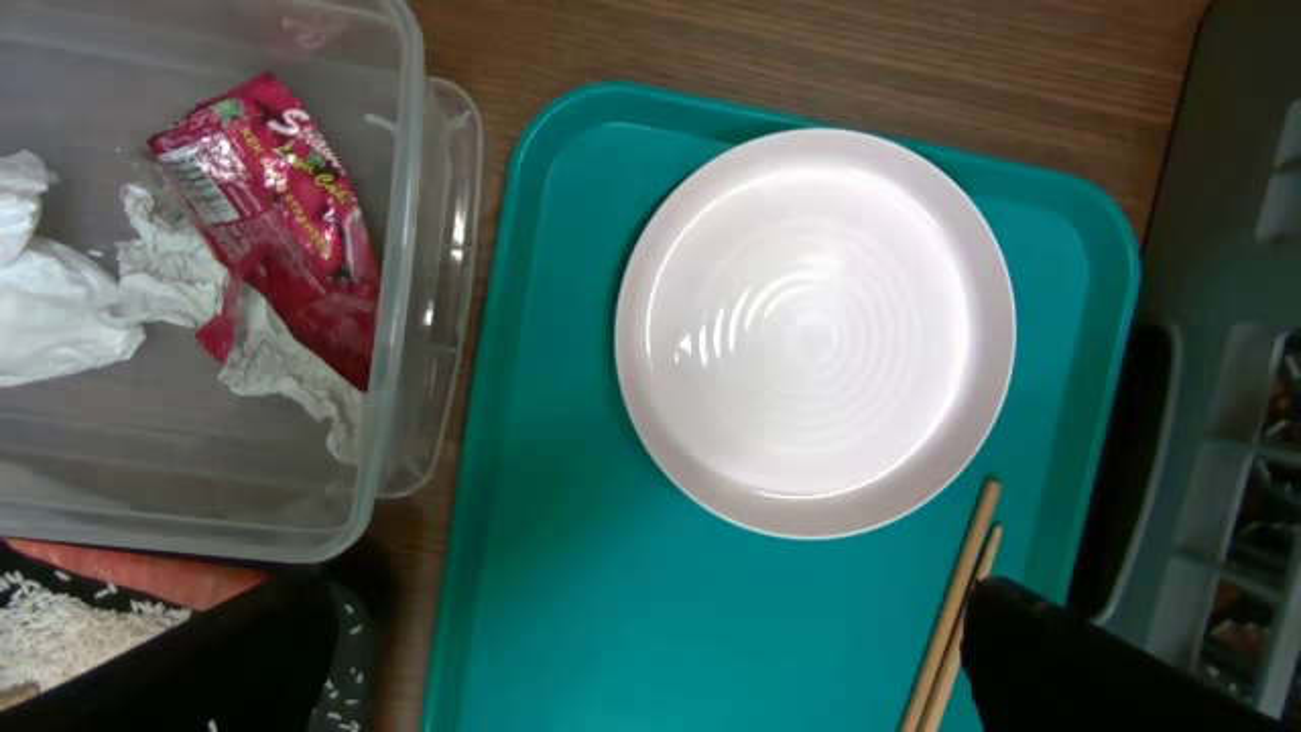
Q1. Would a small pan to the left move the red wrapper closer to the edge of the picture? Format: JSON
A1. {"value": "no"}

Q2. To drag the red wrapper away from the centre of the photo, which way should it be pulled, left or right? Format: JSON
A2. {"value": "left"}

